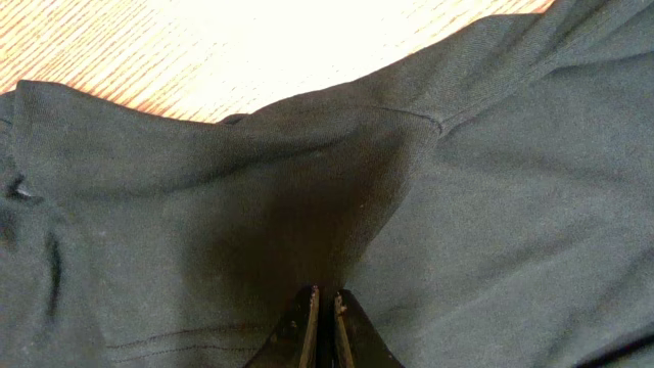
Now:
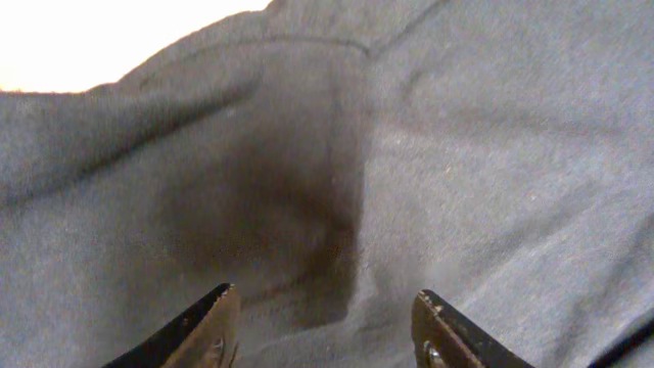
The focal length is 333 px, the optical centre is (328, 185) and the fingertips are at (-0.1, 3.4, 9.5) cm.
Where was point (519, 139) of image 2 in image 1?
[535, 177]
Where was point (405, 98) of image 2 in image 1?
[449, 141]
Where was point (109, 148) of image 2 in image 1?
[228, 165]
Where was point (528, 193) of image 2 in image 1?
[539, 220]
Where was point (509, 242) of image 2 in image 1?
[519, 256]
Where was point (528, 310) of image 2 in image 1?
[530, 312]
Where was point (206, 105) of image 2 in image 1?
[300, 147]
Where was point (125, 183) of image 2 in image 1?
[232, 192]
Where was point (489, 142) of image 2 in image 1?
[510, 178]
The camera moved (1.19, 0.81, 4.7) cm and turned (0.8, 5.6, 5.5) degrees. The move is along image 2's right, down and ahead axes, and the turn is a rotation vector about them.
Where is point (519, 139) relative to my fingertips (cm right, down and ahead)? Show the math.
Same point in image 1: (535, 177)
Lens distortion: small
Without the rotation = (535, 177) rotated by (-0.8, -5.6, -5.5) degrees = (491, 165)
Parallax in x = 491 − 519 = -28 px
Pixels from centre = 491 − 328 = 163 px
Depth = (focal length × move right − pixels from centre × move ahead) ÷ parallax = (333 × 1.19 − 163 × 4.7) ÷ (-28) = (396.27 − 766.1) ÷ (-28) = -369.83 ÷ (-28) = 13.2 cm
Right of the camera = (x − centre x) × depth ÷ focal length = (519 − 328) × 13.2 ÷ 333 = 7.6 cm
Down from the camera = (y − centre y) × depth ÷ focal length = (139 − 185) × 13.2 ÷ 333 = -1.8 cm
Offset = (right, down, depth) − fingertips = (7.6, -1.8, 13.2) − (-0.1, 3.4, 9.5) = (7.7, -5.2, 3.7) cm
Would the fingertips close on that exact spot? no
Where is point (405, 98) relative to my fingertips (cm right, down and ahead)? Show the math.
Same point in image 1: (449, 141)
Lens distortion: small
Without the rotation = (449, 141) rotated by (-0.8, -5.6, -5.5) degrees = (409, 137)
Parallax in y = 137 − 98 = 39 px
Pixels from centre = 137 − 185 = -48 px
Depth = (focal length × move down − pixels from centre × move ahead) ÷ parallax = (333 × 0.81 − (-48) × 4.7) ÷ 39 = (269.73 − (-225.6)) ÷ 39 = 495.33 ÷ 39 = 12.7 cm
Right of the camera = (x − centre x) × depth ÷ focal length = (405 − 328) × 12.7 ÷ 333 = 2.9 cm
Down from the camera = (y − centre y) × depth ÷ focal length = (98 − 185) × 12.7 ÷ 333 = -3.3 cm
Offset = (right, down, depth) − fingertips = (2.9, -3.3, 12.7) − (-0.1, 3.4, 9.5) = (3.0, -6.7, 3.2) cm
Would the fingertips close on that exact spot? no
